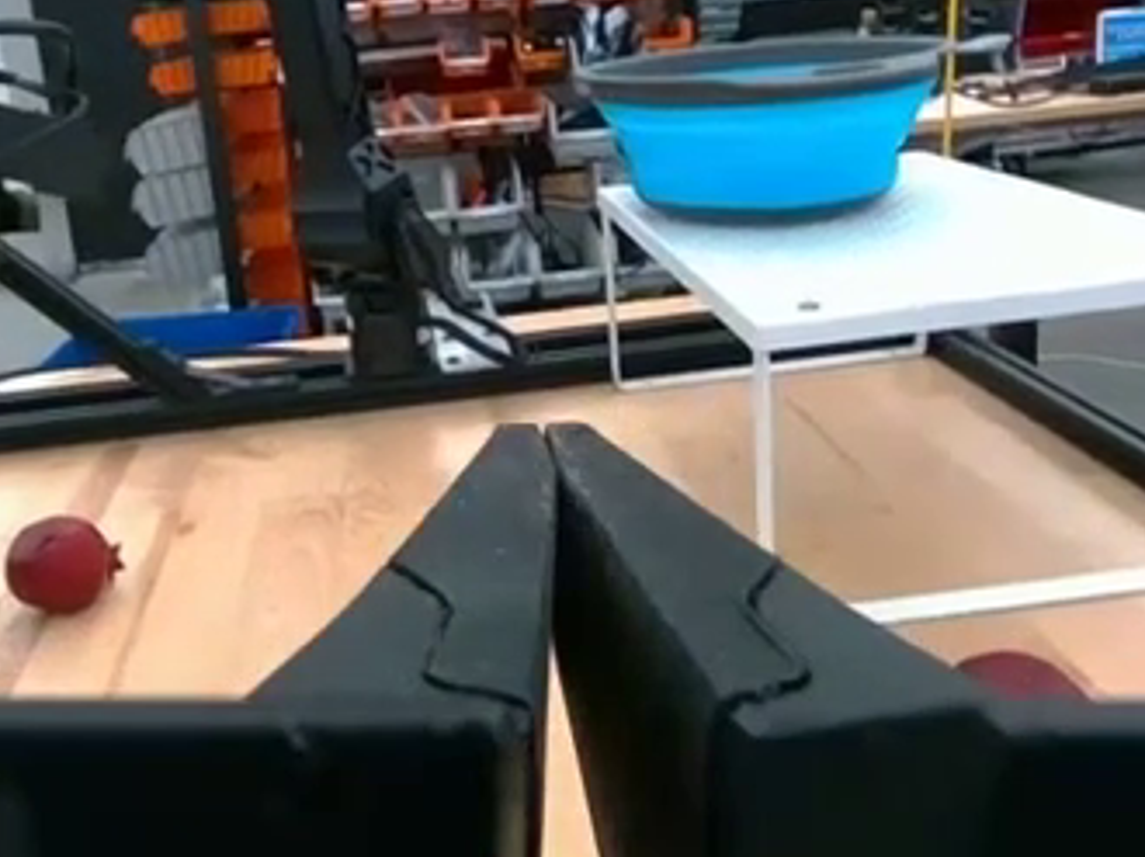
Query: Distance of the pomegranate-like ball from the lens? Reply in plain English.
Result: Relative to the camera, the pomegranate-like ball sits at a depth of 53.0 cm.
Query: Check whether the pomegranate-like ball measures more than 7.7 cm from side to side.
Result: no
